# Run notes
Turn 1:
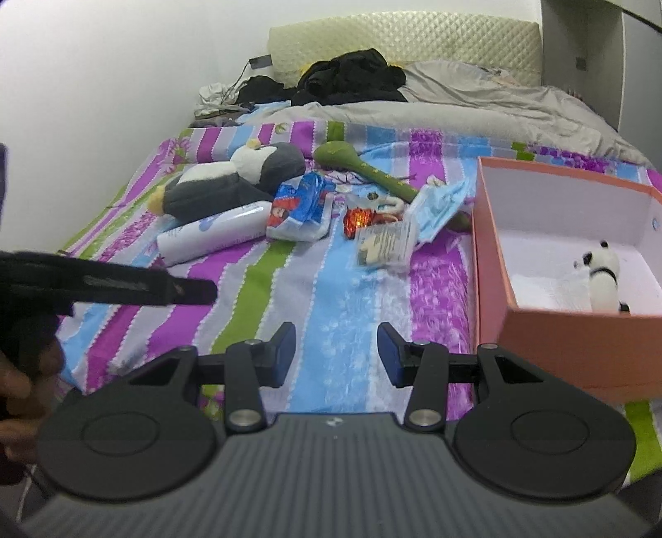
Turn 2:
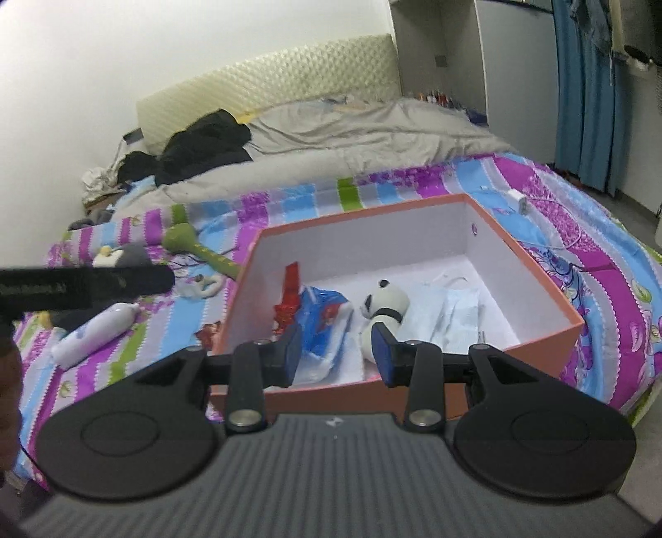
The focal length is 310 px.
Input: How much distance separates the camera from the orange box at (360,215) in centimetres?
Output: ~46.9cm.
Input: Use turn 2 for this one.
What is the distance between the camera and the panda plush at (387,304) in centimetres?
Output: ~36.7cm.
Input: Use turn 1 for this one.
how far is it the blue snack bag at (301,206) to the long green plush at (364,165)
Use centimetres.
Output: ~22.2cm.
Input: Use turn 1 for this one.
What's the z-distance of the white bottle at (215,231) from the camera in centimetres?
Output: ~47.2cm.
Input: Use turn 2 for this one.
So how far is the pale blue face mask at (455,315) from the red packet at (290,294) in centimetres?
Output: ~23.2cm.
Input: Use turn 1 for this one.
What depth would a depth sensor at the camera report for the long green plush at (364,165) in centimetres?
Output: ~62.6cm.
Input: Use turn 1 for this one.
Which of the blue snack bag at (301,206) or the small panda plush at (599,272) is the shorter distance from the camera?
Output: The small panda plush.
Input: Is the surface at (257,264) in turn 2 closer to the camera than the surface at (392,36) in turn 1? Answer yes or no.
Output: Yes.
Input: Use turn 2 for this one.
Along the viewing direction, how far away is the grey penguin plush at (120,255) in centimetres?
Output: ~56.3cm.
